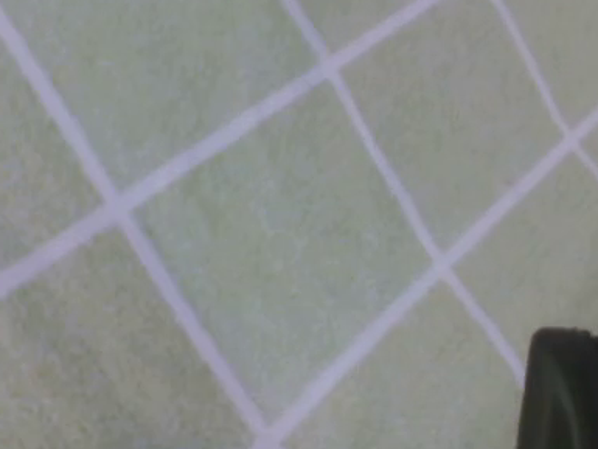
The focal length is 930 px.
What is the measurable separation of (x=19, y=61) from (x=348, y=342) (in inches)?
2.56

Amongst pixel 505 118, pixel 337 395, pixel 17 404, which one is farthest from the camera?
pixel 505 118

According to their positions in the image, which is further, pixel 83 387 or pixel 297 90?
pixel 297 90

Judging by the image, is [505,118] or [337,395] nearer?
[337,395]

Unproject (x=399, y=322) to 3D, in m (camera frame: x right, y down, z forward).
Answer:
(0.016, 0.016, 0.154)

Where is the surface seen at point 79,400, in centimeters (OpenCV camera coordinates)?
(-2.8, 2.2, 11.9)

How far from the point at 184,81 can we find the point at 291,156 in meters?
0.021

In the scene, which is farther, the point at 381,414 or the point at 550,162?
the point at 550,162

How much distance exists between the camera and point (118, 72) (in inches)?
5.15

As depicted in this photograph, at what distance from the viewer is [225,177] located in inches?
5.47

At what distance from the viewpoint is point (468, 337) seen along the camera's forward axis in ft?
0.536

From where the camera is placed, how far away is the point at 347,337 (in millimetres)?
147

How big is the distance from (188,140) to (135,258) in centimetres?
2.0

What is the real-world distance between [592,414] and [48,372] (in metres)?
0.064

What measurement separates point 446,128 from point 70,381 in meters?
0.084

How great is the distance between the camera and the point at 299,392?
140 mm

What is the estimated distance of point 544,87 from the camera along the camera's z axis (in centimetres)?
18.9

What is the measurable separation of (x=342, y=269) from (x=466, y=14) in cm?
6.1

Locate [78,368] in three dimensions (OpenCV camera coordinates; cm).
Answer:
(-2.8, 1.9, 12.0)

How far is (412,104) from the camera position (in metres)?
0.165

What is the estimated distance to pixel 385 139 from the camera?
16.0cm

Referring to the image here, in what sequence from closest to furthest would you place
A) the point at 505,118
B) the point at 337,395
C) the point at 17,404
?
the point at 17,404, the point at 337,395, the point at 505,118

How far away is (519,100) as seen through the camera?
0.601ft
